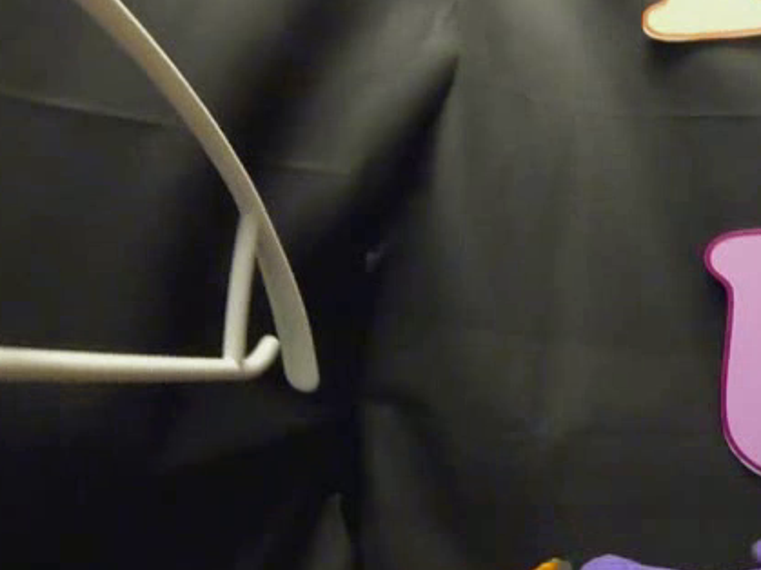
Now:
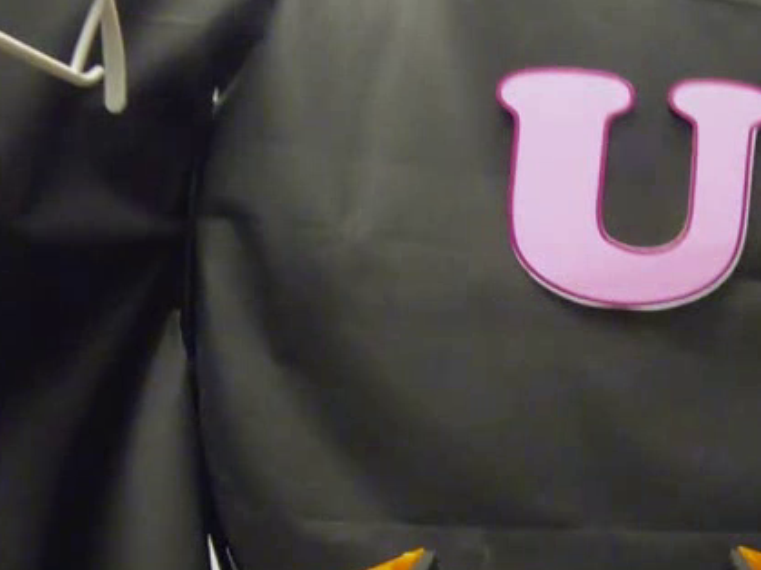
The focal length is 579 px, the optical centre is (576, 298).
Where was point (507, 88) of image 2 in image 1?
[717, 253]
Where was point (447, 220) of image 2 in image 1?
[655, 393]
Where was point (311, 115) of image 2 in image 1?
[503, 280]
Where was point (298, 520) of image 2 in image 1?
out of view
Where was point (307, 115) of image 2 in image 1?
[499, 280]
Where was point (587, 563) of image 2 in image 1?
out of view
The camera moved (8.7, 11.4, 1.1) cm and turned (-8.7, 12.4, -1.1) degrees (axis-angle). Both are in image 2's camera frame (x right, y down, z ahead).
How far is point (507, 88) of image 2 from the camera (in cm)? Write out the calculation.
Match in image 1: (717, 253)
Lens distortion: too large to triangulate
Depth ≈ 58.2 cm
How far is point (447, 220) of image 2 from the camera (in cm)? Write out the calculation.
Match in image 1: (655, 393)
Lens distortion: too large to triangulate
Depth ≈ 59.4 cm
